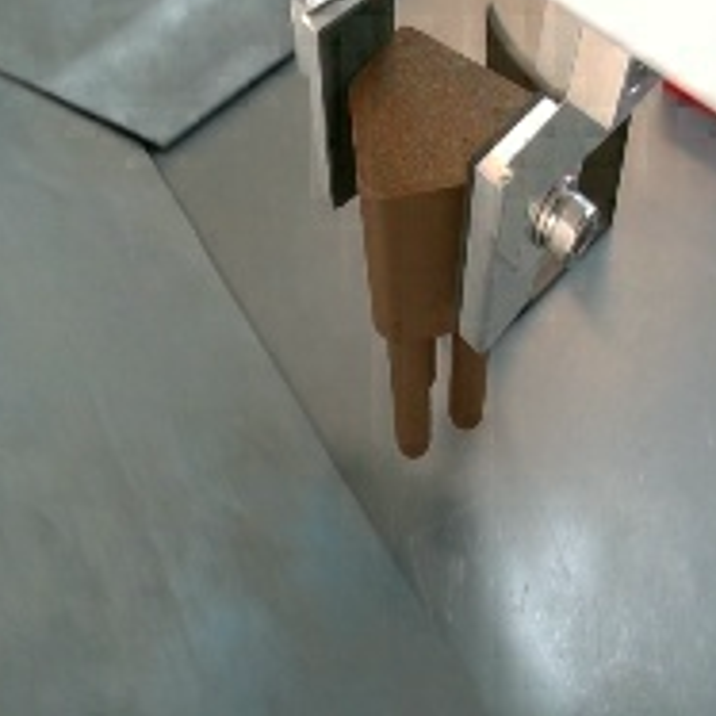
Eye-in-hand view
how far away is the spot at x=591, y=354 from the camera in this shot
0.363 m.
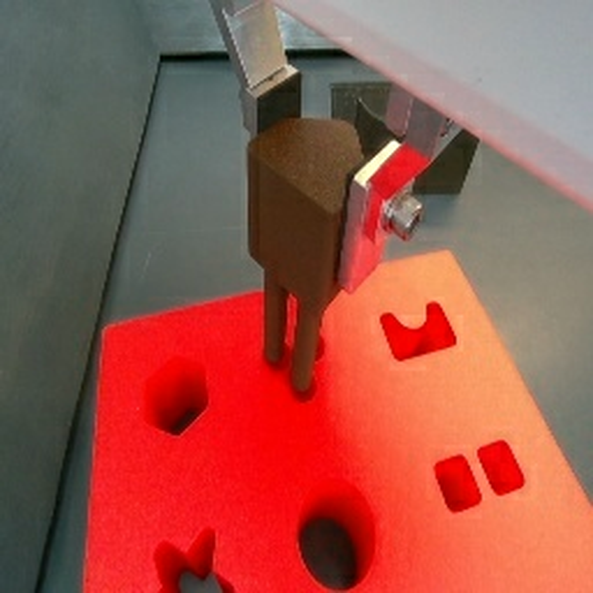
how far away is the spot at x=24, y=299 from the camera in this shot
0.231 m.
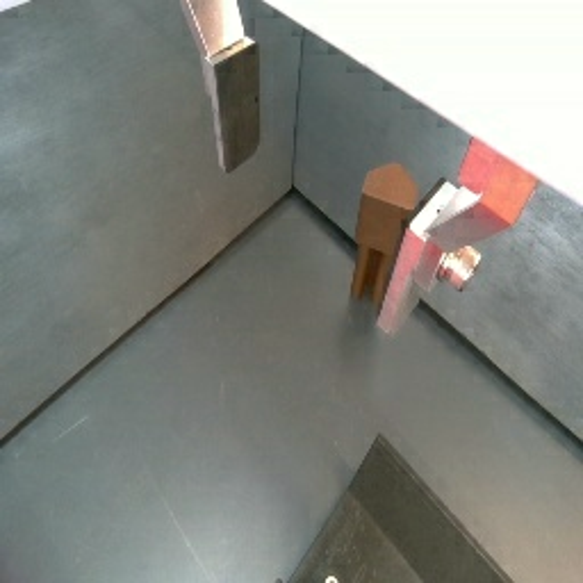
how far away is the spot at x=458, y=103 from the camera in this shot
0.072 m.
